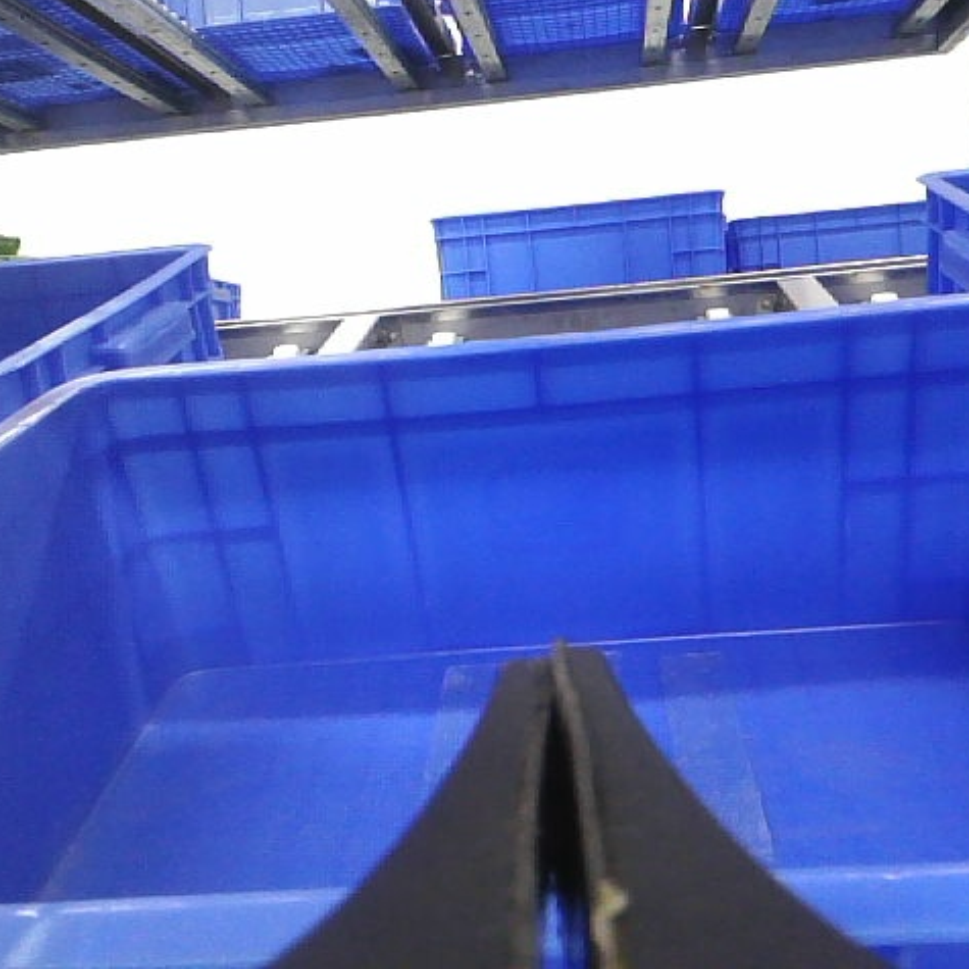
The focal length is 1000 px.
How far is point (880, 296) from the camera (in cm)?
108.1
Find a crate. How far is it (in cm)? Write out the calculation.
Pixel: (647, 239)
Opposite edges: (439, 260), (725, 231)
Size in pixels = sqrt((725 - 439)**2 + (260 - 231)**2) = 287 px
Physical size ~ 42.2 cm
Distance = focal length * physical size / size in pixels = 1000 * 42.2 / 287 = 147.0 cm
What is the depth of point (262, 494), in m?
0.473
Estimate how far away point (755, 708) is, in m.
0.444
